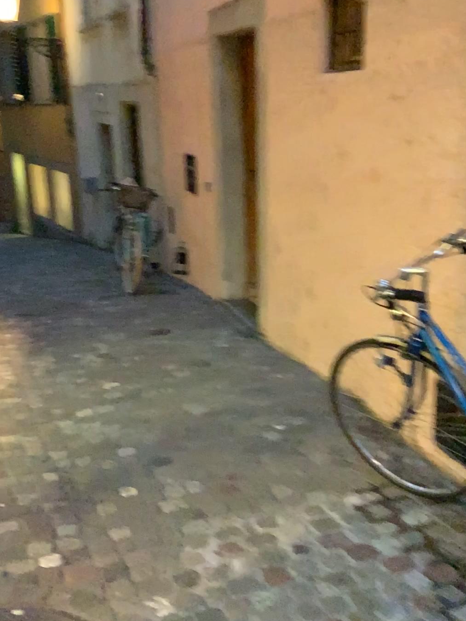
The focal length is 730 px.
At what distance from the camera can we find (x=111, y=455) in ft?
10.7

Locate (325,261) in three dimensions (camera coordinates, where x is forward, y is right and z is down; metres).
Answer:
(4.12, 0.52, -0.27)

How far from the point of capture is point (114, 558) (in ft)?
8.00

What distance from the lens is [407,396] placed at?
2.74 metres

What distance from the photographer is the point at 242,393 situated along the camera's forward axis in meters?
4.00

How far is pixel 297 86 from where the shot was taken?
4338 mm

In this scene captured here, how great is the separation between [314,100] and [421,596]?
2.82 metres

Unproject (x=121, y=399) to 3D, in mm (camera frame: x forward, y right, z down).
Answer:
(3997, -614, 493)

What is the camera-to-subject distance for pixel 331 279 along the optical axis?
159 inches

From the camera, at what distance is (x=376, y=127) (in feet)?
11.1

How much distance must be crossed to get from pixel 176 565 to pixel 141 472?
75cm

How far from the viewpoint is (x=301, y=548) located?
2.46m

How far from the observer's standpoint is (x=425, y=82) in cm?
291

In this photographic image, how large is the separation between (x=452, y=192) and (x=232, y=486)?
1.44 metres

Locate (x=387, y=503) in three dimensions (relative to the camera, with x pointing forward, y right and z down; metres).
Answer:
(2.72, 0.58, 0.72)

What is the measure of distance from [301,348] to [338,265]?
861 mm

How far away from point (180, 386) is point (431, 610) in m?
2.31
